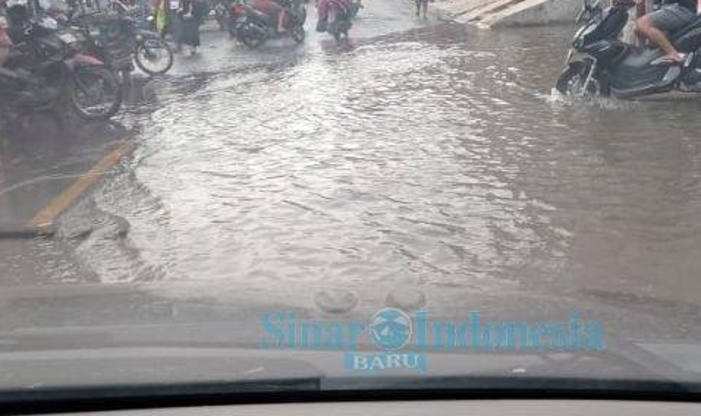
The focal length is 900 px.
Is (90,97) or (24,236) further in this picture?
(90,97)

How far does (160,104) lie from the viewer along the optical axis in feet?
35.3

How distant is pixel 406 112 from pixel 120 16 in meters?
6.06

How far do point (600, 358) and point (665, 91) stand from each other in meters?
6.84

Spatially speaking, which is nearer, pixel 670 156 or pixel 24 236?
pixel 24 236

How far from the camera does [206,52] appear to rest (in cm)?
1816

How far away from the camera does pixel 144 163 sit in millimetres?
7327

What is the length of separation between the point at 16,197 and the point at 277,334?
14.8 ft

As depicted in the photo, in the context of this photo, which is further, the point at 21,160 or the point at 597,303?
the point at 21,160

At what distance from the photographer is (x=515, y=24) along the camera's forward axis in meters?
19.1

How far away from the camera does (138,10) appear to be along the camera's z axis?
57.3 ft

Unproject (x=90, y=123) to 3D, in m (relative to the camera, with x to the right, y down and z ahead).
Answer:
(-2.62, -0.86, 9.45)

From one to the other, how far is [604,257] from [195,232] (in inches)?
90.7

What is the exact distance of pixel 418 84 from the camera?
36.6 feet

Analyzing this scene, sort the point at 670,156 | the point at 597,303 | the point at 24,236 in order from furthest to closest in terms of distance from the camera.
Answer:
the point at 670,156 > the point at 24,236 > the point at 597,303

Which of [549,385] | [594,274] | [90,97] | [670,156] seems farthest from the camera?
[90,97]

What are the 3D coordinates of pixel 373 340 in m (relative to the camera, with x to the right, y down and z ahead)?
(0.06, 0.35, 2.38)

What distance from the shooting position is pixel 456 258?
14.8ft

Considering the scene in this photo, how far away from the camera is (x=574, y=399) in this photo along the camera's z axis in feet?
6.91

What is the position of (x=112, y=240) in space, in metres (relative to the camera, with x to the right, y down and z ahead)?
(-1.31, 0.18, 5.19)

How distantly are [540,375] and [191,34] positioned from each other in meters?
16.7

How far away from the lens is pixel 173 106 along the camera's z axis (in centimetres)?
1050

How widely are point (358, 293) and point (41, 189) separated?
4.47 m
